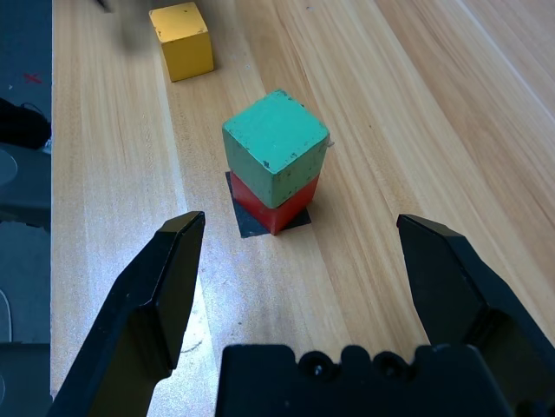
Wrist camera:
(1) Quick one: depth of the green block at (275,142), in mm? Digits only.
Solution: 173
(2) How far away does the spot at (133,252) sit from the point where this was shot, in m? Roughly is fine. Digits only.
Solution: 0.22
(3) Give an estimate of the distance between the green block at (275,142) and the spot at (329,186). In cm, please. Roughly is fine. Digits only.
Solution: 9
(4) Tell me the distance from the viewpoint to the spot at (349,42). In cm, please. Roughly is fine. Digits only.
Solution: 32
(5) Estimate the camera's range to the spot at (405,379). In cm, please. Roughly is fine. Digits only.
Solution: 6
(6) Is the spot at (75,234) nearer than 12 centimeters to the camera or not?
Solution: Nope
